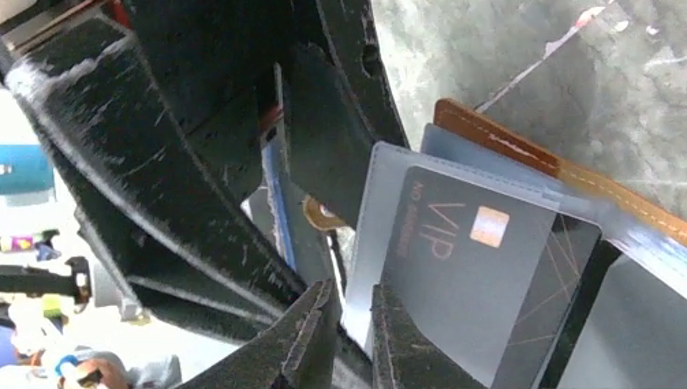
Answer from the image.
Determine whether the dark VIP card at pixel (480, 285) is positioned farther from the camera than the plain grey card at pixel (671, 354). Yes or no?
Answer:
yes
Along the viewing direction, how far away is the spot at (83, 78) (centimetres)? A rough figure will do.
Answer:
roughly 11 centimetres
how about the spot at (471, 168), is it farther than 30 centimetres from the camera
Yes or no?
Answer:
no
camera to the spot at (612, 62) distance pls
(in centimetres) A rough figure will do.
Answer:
roughly 15 centimetres
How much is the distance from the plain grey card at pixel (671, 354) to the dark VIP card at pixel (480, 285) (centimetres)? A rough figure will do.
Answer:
roughly 5 centimetres
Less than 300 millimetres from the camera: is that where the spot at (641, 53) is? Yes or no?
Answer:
yes
